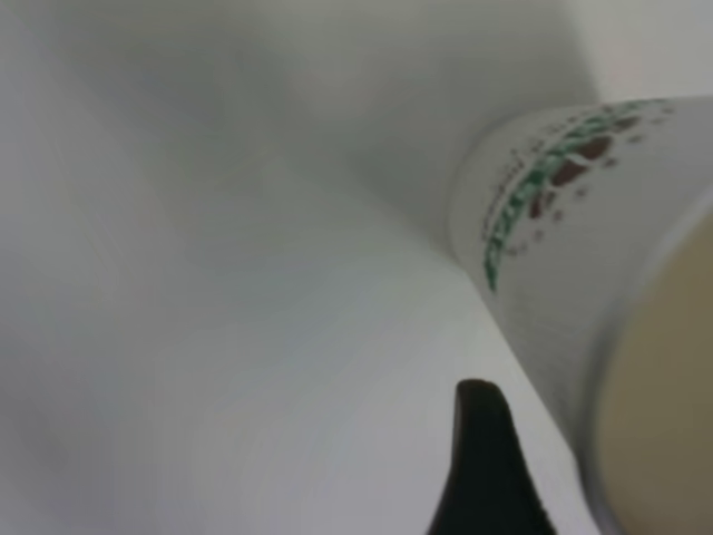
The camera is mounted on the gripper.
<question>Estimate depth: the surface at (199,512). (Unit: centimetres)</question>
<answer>The depth is 23.5 cm.</answer>
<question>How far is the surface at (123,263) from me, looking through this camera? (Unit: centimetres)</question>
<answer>20.5 cm or so.</answer>
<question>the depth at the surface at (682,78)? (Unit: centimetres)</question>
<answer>I'd say 21.6 cm.</answer>
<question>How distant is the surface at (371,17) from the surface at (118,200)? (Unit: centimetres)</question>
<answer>Best guess: 9.0 cm.</answer>
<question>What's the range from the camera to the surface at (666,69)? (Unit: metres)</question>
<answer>The depth is 0.214 m.</answer>
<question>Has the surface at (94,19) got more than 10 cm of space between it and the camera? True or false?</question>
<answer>True</answer>
